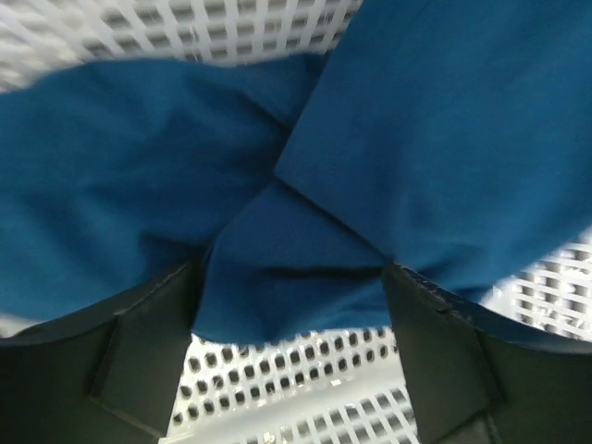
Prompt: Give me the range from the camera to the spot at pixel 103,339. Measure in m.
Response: Looking through the camera, the spot at pixel 103,339 is about 0.078 meters away.

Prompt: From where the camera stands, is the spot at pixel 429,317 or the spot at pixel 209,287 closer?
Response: The nearer to the camera, of the spot at pixel 429,317 and the spot at pixel 209,287, is the spot at pixel 429,317.

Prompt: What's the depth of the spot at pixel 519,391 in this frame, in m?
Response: From the viewpoint of this photo, the spot at pixel 519,391 is 0.064 meters away.

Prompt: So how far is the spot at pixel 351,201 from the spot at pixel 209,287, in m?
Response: Measured point to point, the spot at pixel 351,201 and the spot at pixel 209,287 are 0.064 meters apart.

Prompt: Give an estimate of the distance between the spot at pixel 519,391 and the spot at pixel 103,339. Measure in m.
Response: The spot at pixel 519,391 and the spot at pixel 103,339 are 0.084 meters apart.

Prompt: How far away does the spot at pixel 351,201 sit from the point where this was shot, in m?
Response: From where the picture was taken, the spot at pixel 351,201 is about 0.142 meters away.

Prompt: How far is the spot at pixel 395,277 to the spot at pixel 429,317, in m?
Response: As the crow flies, the spot at pixel 395,277 to the spot at pixel 429,317 is 0.035 meters.

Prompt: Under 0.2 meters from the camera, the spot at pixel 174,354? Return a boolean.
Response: True

